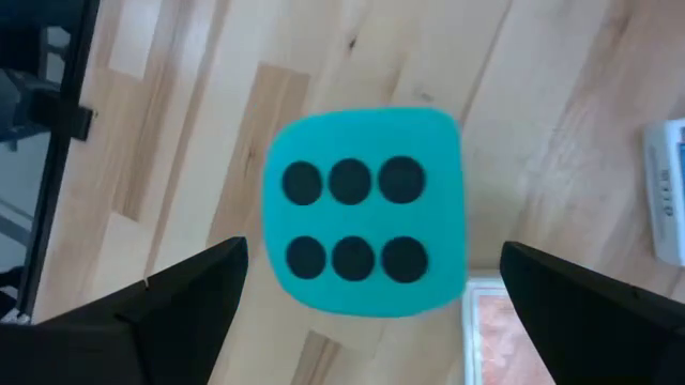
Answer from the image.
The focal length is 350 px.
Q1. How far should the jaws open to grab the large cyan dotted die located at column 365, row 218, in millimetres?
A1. Looks like 71 millimetres.

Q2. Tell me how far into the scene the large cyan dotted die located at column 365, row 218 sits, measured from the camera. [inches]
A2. It's about 5 inches away.

